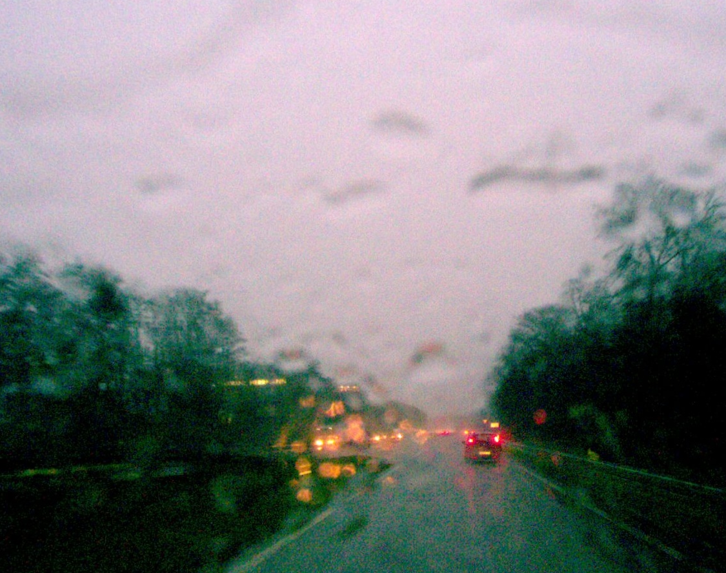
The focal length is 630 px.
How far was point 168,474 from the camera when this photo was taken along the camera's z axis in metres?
16.6

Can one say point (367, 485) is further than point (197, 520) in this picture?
Yes

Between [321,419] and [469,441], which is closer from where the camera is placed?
[321,419]

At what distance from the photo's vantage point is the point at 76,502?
1229 centimetres

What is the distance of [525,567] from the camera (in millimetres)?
6077

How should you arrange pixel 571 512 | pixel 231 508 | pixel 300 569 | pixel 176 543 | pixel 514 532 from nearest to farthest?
pixel 300 569 → pixel 514 532 → pixel 176 543 → pixel 231 508 → pixel 571 512

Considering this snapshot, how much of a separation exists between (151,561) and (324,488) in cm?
717

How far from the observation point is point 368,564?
665cm

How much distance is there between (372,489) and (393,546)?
27.8 feet

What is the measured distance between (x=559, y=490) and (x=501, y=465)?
11.8 meters

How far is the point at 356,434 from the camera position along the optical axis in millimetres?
57460

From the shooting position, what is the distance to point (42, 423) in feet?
42.2

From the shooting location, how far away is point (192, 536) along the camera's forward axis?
9.05m

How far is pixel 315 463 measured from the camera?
14.3m

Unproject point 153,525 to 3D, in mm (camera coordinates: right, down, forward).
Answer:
(-3495, 3942, 10518)

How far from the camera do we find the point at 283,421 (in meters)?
14.6

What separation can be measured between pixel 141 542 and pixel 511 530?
5326mm

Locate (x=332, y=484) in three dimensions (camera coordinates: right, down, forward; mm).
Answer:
(-866, 5406, 17120)

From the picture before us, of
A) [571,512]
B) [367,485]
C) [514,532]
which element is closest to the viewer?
[514,532]

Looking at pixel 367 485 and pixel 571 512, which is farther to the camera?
pixel 367 485

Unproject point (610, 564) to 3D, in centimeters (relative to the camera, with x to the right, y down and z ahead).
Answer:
(262, 286, 596)

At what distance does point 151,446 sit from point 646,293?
30246 mm

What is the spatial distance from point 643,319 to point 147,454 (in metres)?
29.6
